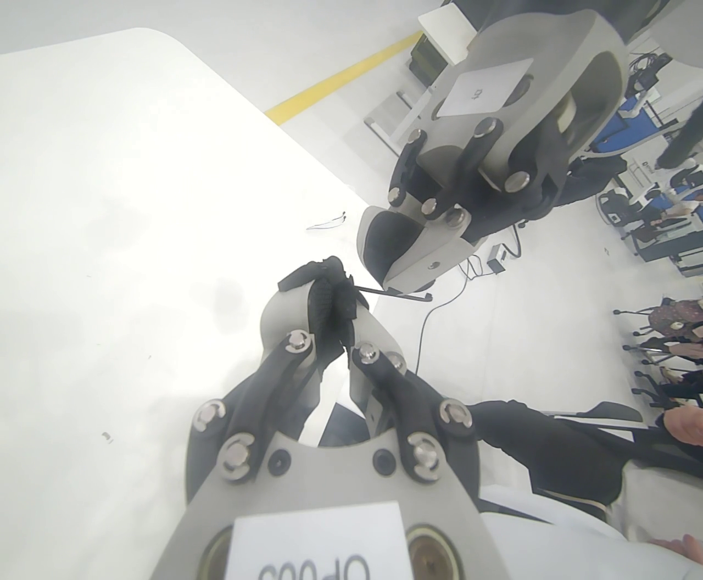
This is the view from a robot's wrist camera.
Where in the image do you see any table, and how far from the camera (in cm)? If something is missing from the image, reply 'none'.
(111, 192), 30.8 cm
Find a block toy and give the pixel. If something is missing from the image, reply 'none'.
none
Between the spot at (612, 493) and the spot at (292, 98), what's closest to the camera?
The spot at (612, 493)
